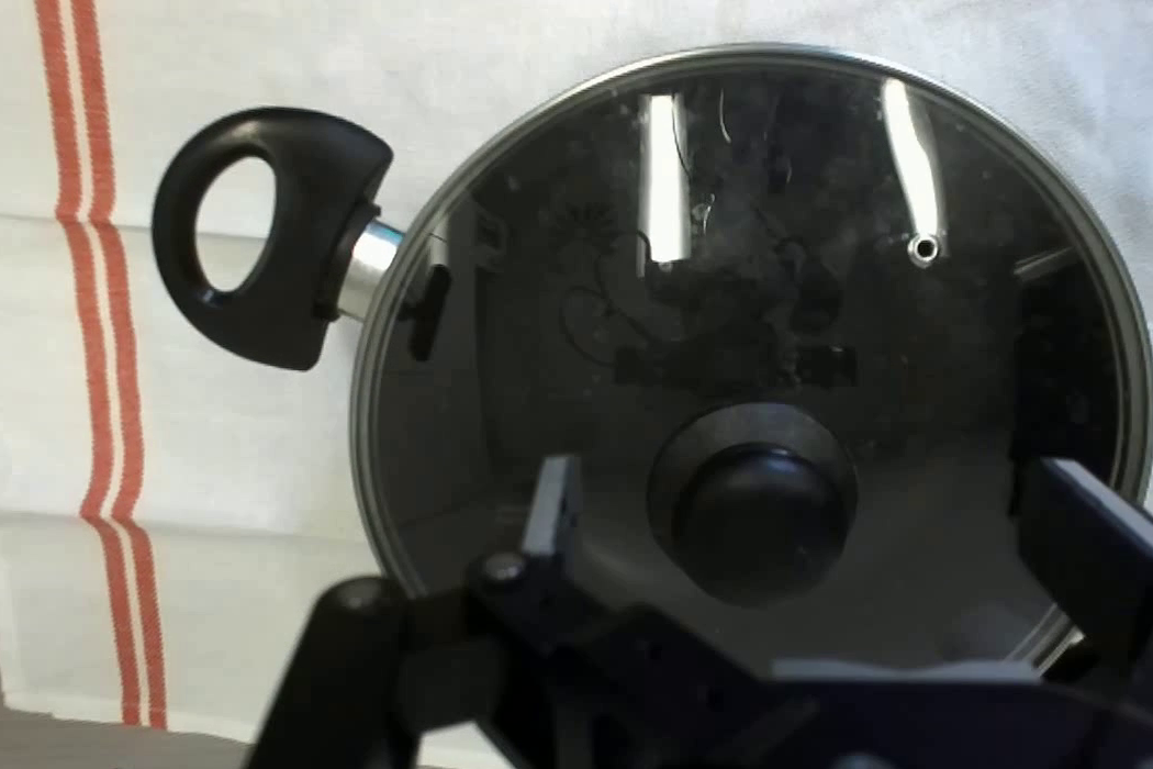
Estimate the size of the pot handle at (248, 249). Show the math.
Real size ≈ 7.9 cm
Endpoints: (212, 339), (304, 110)
Size in pixels = sqrt((304 - 212)^2 + (339 - 110)^2) = 247 px
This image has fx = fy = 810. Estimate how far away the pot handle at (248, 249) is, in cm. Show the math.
Distance from the camera = focal length * real size / size in pixels = 810 * 7.9 / 247 = 25.9 cm
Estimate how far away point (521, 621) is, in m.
0.104
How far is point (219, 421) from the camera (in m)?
0.386
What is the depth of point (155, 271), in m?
0.366
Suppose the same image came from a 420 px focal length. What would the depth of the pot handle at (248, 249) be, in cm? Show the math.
Distance from the camera = focal length * real size / size in pixels = 420 * 7.9 / 247 = 13.4 cm
